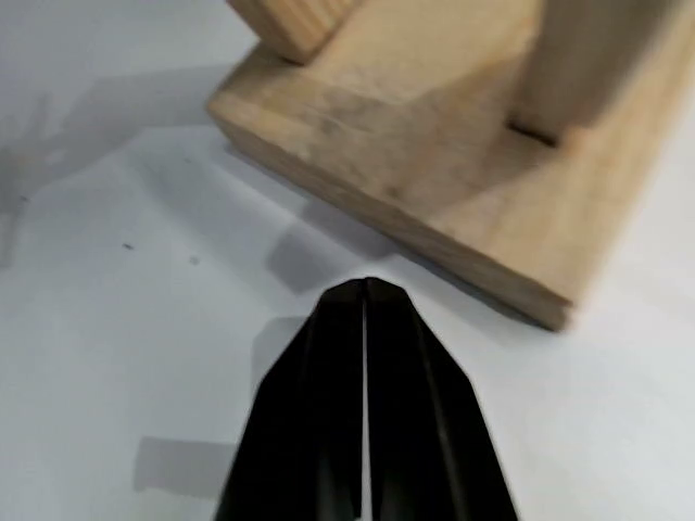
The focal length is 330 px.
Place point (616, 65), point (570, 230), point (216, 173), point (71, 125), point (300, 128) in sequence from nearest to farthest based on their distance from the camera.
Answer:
point (616, 65) < point (570, 230) < point (300, 128) < point (216, 173) < point (71, 125)

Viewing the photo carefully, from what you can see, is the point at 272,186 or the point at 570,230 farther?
the point at 272,186

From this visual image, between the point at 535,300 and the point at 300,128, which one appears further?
the point at 300,128

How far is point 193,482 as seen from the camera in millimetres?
109

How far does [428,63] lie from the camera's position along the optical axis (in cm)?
11.0

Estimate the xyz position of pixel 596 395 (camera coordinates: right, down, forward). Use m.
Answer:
(0.063, 0.031, 0.086)

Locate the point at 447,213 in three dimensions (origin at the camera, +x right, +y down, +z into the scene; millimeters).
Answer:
(26, -18, 91)

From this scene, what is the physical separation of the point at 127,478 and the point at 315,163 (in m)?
0.127

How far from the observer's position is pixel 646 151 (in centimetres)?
8.3

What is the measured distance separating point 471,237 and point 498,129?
34mm

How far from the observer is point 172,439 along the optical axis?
0.383 feet

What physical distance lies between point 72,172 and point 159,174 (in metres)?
0.067

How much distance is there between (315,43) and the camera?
12.3 centimetres

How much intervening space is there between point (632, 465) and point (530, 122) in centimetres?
8.9

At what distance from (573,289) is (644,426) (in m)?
0.040

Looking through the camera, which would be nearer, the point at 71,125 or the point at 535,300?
the point at 535,300

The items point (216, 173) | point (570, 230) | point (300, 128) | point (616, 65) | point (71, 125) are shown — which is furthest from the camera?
point (71, 125)

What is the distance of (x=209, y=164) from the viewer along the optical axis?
0.166 m

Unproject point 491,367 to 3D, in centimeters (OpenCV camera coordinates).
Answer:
(4.0, 2.6, 9.5)

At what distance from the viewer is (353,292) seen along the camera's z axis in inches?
3.56

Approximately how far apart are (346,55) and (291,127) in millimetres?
34

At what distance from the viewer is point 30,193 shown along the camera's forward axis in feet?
0.648

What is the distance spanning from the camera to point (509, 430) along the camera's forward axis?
0.088m
